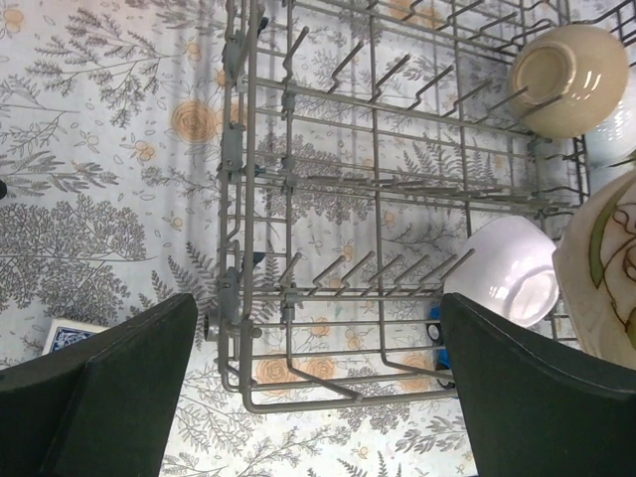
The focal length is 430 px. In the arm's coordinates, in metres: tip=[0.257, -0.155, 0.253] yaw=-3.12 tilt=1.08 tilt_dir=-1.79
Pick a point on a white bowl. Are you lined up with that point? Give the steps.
White bowl: pixel (615, 138)
Where the gripper would land if lowered straight down: (231, 303)
Offset right in the image ≈ 0.393 m
Offset up in the image ≈ 0.175 m
Image right, in the arm's axes = (cos(yaw), sin(yaw)) = (cos(-3.12), sin(-3.12)) = (-1.000, -0.022)
Image up, in the arm's axes = (-sin(yaw), cos(yaw)) = (0.022, -1.000)
Move = offset right · image right + offset up · image up = 0.393 · (-1.000, -0.022) + 0.175 · (0.022, -1.000) = (-0.389, -0.184) m
Goal = tip + move = (0.257, -0.155) + (-0.389, -0.184) = (-0.132, -0.339) m
Length of the move = √((-0.389)² + (-0.184)²) = 0.430 m
Lined up (within 0.02 m)? 0.430 ≥ 0.02, so no
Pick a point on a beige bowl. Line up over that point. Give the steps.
Beige bowl: pixel (571, 65)
Where the gripper would land if lowered straight down: (231, 303)
Offset right in the image ≈ 0.301 m
Offset up in the image ≈ 0.223 m
Image right, in the arm's axes = (cos(yaw), sin(yaw)) = (cos(-3.12), sin(-3.12)) = (-1.000, -0.022)
Image up, in the arm's axes = (-sin(yaw), cos(yaw)) = (0.022, -1.000)
Move = offset right · image right + offset up · image up = 0.301 · (-1.000, -0.022) + 0.223 · (0.022, -1.000) = (-0.296, -0.230) m
Goal = tip + move = (0.257, -0.155) + (-0.296, -0.230) = (-0.039, -0.385) m
Length of the move = √((-0.296)² + (-0.230)²) = 0.375 m
Lined up to begin with (within 0.02 m)? 0.375 ≥ 0.02, so no
